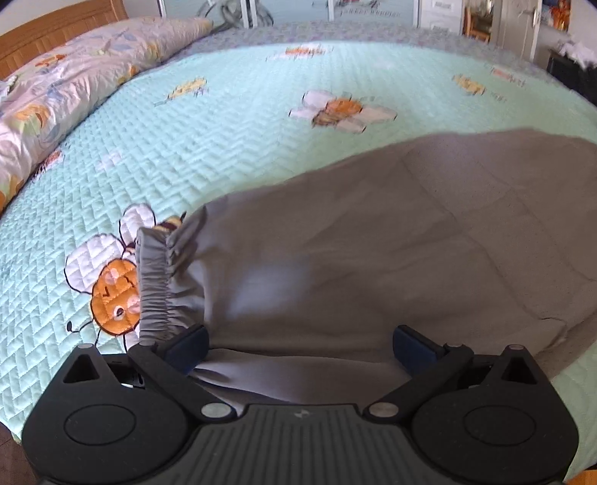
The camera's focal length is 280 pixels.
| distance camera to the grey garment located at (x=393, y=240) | 197mm |
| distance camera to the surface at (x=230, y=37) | 996mm |
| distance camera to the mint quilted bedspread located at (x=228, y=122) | 358mm |
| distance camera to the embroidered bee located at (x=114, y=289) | 189mm |
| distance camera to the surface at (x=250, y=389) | 130mm |
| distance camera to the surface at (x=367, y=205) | 219mm |
